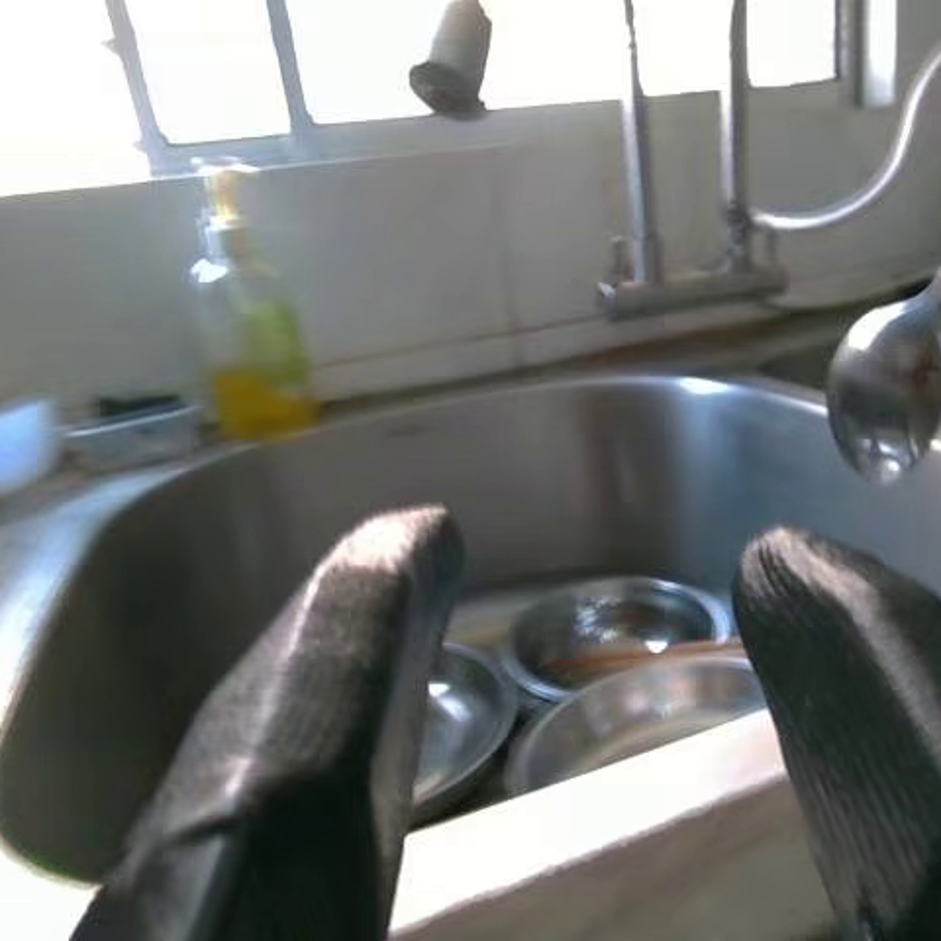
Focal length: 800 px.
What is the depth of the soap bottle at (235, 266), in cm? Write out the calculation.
Physical size ≈ 18.9 cm
Endpoints: (215, 167), (271, 437)
Apparent size = √((271 − 215)² + (437 − 167)²) = 276 px
Distance from the camera = focal length × physical size / apparent size = 800 × 18.9 / 276 = 54.8 cm
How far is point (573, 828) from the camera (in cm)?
18.2
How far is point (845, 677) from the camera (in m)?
0.07
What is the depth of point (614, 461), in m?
0.64
